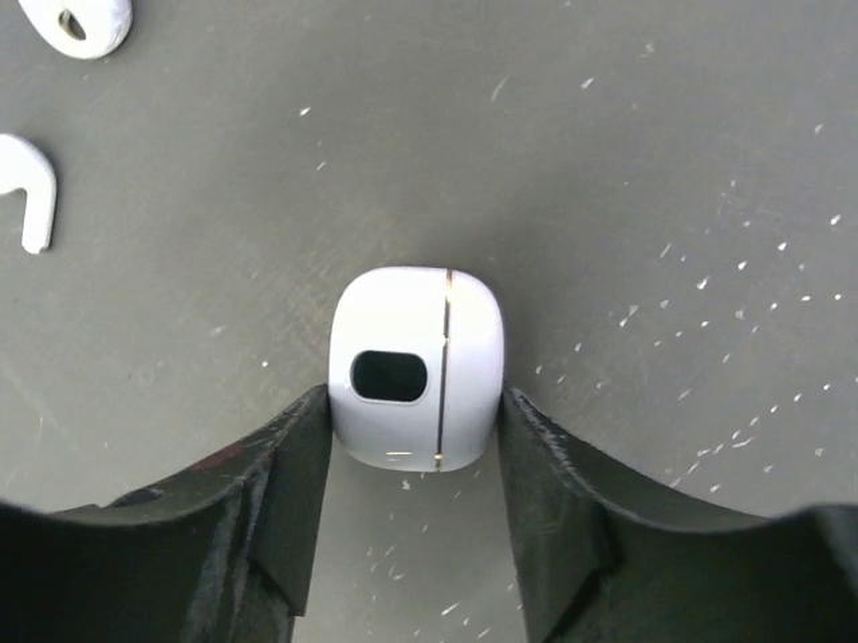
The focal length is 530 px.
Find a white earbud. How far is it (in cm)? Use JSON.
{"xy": [24, 168], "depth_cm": 14.7}
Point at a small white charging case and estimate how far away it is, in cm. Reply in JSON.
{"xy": [416, 374], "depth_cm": 12.9}
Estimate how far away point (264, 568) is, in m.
0.088
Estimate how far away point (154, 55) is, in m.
0.147
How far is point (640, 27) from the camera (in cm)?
14.0
